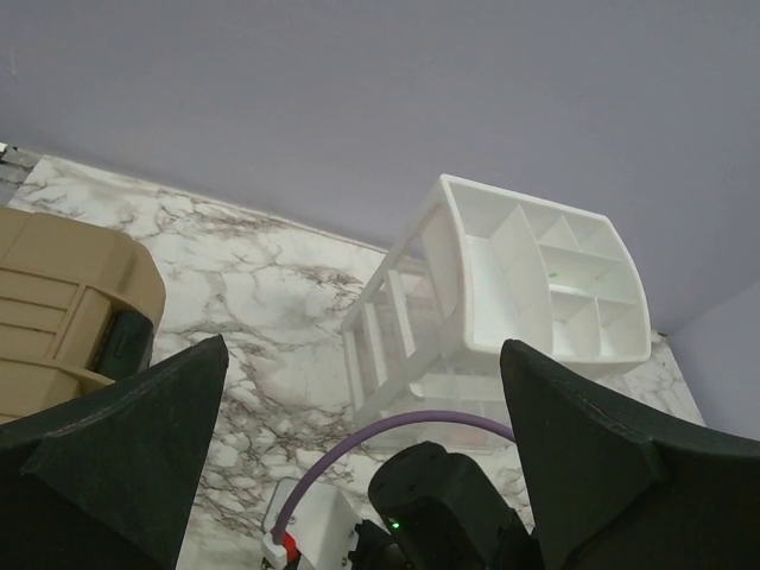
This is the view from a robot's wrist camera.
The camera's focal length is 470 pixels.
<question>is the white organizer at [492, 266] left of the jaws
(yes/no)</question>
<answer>No</answer>
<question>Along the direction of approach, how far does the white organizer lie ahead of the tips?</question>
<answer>Roughly 9.8 inches</answer>
